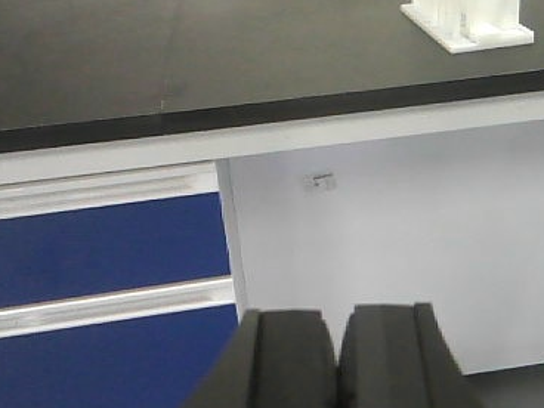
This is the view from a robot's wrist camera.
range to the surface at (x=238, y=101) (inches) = 29.2
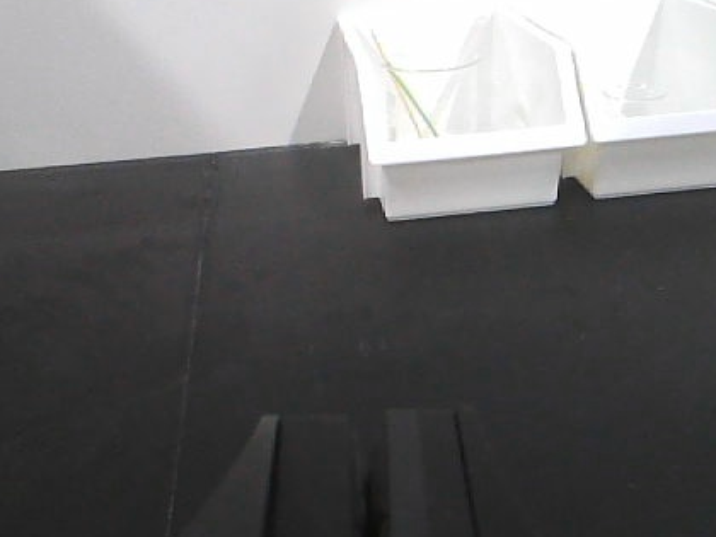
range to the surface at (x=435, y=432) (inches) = 4.1
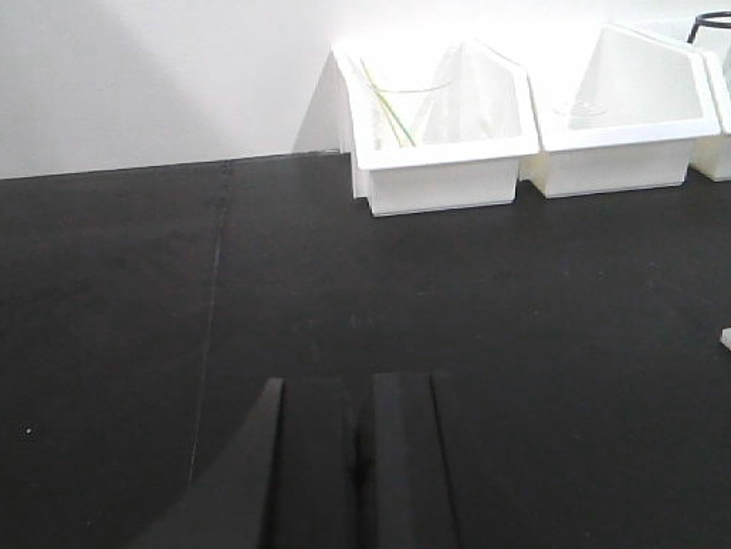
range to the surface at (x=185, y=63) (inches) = 29.6
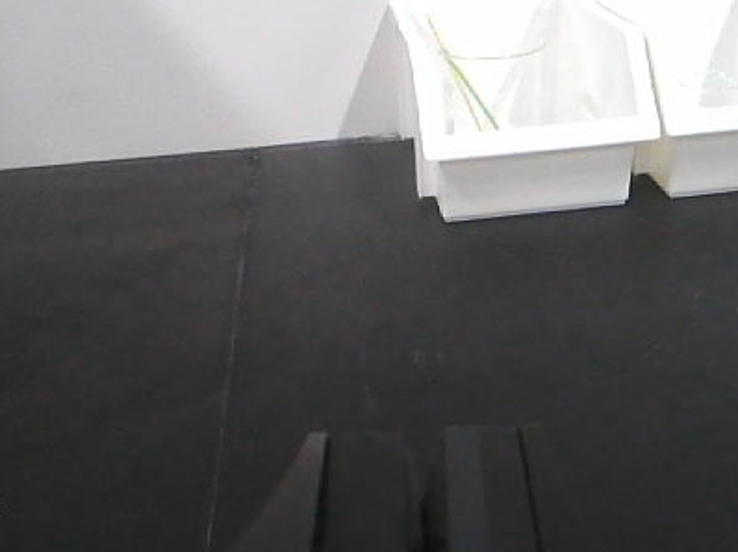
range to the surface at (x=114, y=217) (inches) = 27.3
